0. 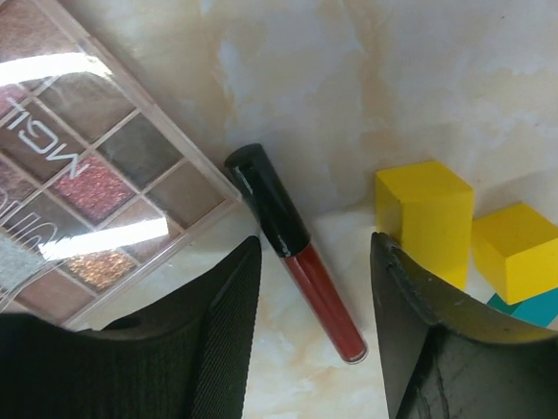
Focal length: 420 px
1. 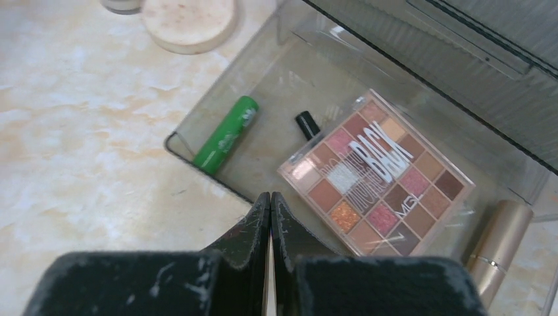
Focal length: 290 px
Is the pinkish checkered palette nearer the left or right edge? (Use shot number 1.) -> Right.
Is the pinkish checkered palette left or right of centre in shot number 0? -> Left.
